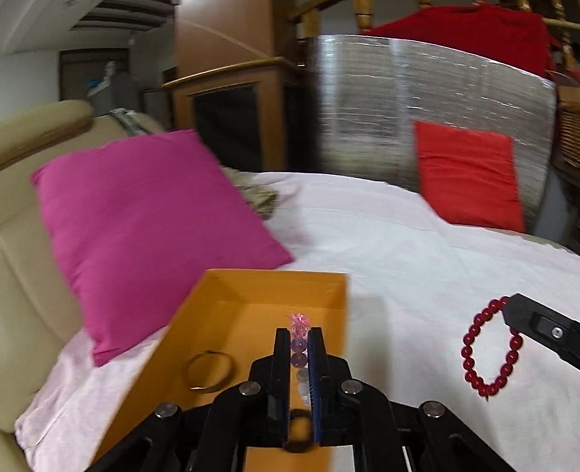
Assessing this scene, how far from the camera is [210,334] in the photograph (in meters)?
0.340

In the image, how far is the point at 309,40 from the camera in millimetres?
834

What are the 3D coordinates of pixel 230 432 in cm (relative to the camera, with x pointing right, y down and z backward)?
(-1.6, 5.0, -5.5)

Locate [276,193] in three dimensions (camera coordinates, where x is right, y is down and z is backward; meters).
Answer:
(-0.028, -0.093, -0.578)

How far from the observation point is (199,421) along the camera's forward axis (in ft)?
0.211

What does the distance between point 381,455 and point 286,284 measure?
12.52 inches

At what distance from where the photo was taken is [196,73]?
0.800 m

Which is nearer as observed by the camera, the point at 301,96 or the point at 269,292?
the point at 269,292

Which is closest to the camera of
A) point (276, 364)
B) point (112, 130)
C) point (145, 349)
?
point (276, 364)

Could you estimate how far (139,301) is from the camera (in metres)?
0.314

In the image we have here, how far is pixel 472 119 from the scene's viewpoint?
77.1cm

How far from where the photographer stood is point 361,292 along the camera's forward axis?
1.293 feet

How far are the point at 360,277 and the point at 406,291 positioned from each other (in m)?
0.082

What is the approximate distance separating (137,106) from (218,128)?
3745 mm

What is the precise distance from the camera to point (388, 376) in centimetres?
25.8

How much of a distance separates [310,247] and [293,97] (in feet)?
2.030

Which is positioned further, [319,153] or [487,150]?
[319,153]

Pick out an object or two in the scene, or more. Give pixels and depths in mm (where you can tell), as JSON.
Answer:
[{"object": "pink charm", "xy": [300, 324]}, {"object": "silver foil panel", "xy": [426, 85], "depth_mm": 781}, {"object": "open orange cardboard box", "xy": [277, 290], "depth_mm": 369}, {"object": "magenta square cushion", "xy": [151, 234], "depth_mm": 346}, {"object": "thin gold-coloured metal bangle", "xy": [208, 371]}, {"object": "red cushion", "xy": [469, 172], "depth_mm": 734}]
